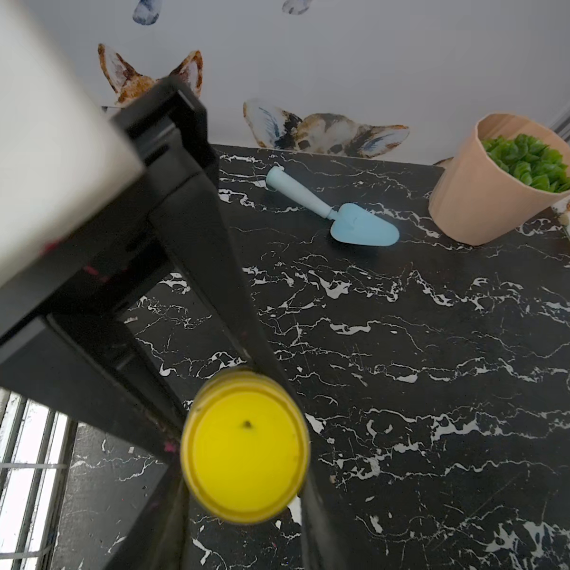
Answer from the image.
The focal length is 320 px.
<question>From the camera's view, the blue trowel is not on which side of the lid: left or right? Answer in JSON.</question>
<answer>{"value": "left"}</answer>
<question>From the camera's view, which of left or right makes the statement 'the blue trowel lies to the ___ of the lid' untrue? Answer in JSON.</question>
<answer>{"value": "left"}</answer>
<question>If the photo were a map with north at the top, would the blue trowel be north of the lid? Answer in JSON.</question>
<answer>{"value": "yes"}</answer>
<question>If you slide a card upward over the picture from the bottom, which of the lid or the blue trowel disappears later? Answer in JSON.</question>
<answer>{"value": "the blue trowel"}</answer>
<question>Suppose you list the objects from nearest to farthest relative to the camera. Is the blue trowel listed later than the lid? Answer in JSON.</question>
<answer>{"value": "yes"}</answer>
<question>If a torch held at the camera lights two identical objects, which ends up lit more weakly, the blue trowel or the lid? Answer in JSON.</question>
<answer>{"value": "the blue trowel"}</answer>
